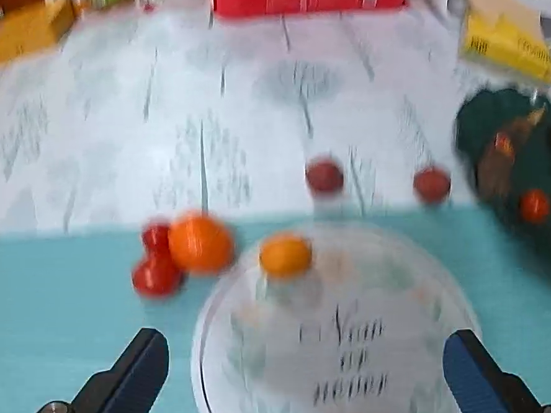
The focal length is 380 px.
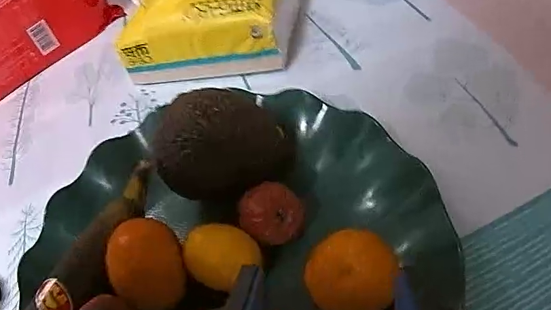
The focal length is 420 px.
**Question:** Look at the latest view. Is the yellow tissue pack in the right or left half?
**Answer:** left

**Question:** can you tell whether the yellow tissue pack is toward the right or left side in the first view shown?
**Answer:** right

